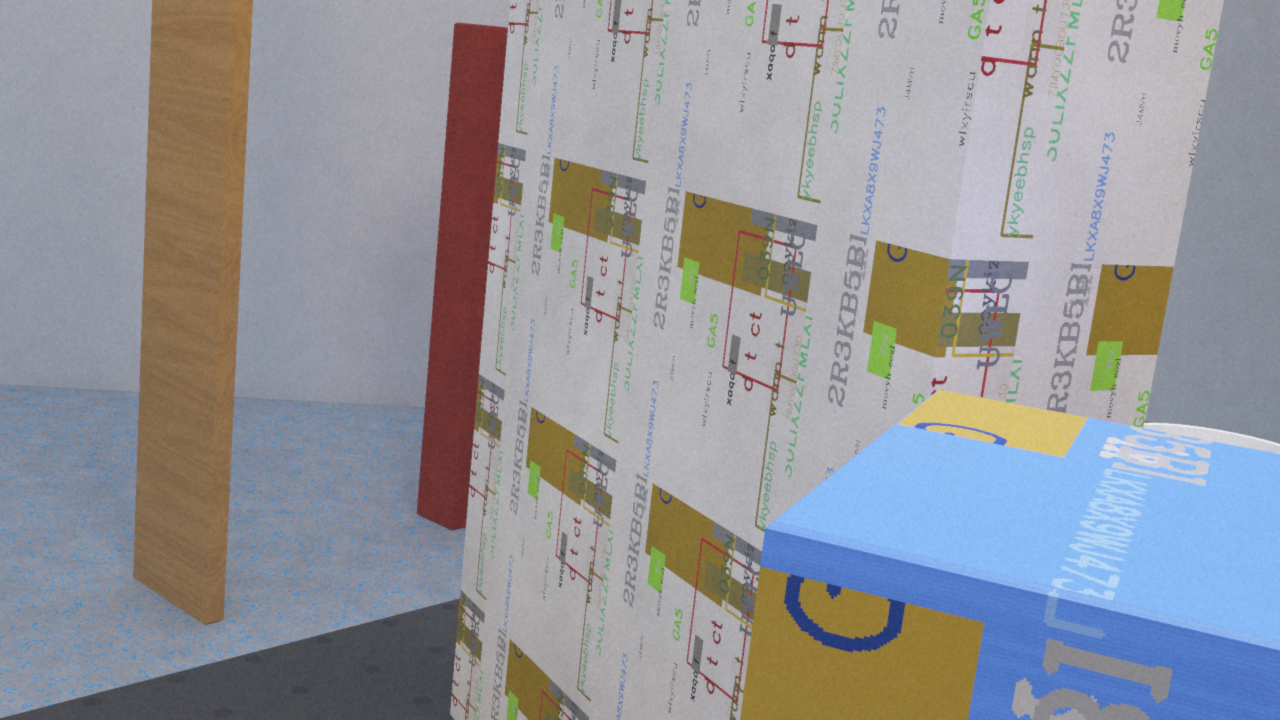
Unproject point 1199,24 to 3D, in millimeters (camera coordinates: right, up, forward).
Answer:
(105, 63, 263)

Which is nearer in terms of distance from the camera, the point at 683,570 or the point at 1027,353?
the point at 1027,353

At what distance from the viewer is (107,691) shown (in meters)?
0.45

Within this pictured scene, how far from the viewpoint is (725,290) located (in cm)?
31.0

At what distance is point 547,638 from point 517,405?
0.07 m

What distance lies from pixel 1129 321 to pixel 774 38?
3.62 inches

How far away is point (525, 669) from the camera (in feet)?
1.32

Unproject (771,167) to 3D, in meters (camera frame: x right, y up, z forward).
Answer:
(0.028, 0.040, 0.294)

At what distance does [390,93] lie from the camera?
352.6 cm

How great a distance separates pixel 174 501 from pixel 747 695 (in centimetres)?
225.8

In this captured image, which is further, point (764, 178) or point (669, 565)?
point (669, 565)

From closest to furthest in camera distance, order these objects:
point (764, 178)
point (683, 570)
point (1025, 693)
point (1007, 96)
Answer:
point (1025, 693) → point (1007, 96) → point (764, 178) → point (683, 570)

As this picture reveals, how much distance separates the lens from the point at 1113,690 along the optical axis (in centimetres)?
14.8

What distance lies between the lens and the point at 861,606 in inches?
6.21

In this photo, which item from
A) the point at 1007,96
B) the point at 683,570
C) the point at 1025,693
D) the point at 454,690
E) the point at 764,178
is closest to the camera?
the point at 1025,693

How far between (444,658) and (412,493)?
255.4 cm

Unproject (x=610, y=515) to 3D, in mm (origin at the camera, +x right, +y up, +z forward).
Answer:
(-8, -40, 358)

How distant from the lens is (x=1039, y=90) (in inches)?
9.75

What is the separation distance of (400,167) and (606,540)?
3311 millimetres

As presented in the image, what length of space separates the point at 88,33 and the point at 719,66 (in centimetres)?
340.8

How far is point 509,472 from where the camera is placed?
0.41 meters

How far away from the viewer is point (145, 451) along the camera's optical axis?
233.4cm
